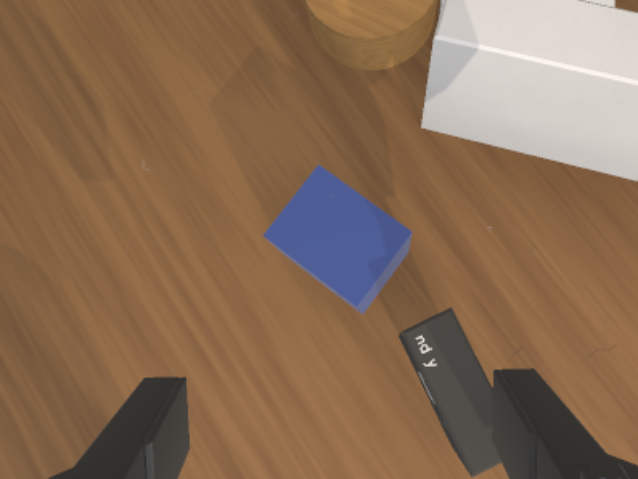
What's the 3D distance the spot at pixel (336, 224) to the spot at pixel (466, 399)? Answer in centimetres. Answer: 6 centimetres.
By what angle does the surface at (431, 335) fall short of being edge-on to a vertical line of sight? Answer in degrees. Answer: 90 deg.
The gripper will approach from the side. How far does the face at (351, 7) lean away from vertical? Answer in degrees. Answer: 90 deg.
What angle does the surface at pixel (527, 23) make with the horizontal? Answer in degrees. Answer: 0 deg.
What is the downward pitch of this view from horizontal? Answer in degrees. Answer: 79 deg.
